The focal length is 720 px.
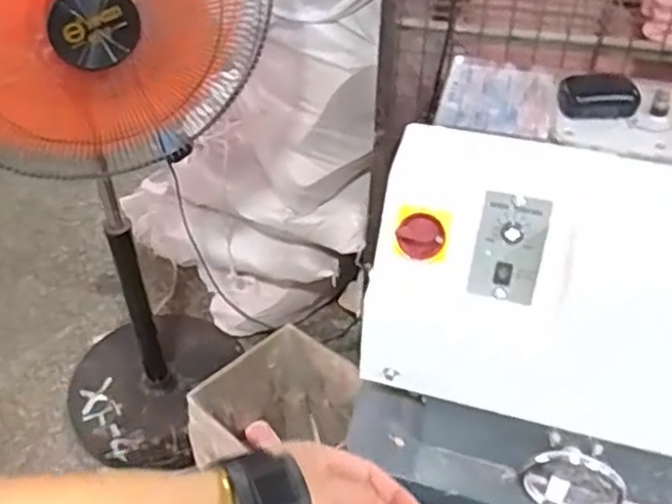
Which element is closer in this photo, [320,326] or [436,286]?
[436,286]

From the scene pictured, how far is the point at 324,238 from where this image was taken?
1.45 meters

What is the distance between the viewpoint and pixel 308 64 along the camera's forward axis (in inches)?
50.36

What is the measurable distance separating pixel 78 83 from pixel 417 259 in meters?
0.53

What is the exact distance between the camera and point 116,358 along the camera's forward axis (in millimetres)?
1658

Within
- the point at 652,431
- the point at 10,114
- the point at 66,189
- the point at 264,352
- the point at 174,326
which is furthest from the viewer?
the point at 66,189

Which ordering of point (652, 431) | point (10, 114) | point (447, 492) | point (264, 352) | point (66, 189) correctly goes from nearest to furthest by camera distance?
point (652, 431)
point (447, 492)
point (10, 114)
point (264, 352)
point (66, 189)

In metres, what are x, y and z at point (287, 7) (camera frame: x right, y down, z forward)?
(-0.083, -0.417, 1.216)

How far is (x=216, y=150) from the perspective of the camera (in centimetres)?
149.8

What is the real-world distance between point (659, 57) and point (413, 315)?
0.60 metres

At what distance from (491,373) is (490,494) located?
153mm

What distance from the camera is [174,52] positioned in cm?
96.0

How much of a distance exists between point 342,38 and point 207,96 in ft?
1.12

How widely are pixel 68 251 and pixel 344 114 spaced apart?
106.4cm

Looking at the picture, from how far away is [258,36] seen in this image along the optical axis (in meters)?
1.00

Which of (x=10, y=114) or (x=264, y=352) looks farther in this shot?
(x=264, y=352)

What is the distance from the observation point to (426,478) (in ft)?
2.72

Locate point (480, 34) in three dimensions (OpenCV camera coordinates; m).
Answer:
(0.214, -0.323, 1.079)

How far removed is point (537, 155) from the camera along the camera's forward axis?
2.368ft

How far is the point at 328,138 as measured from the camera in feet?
4.38

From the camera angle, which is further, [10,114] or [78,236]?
[78,236]

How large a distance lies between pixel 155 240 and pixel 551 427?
3.827 feet

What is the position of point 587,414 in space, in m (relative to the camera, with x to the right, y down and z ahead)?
(0.246, 0.159, 0.736)
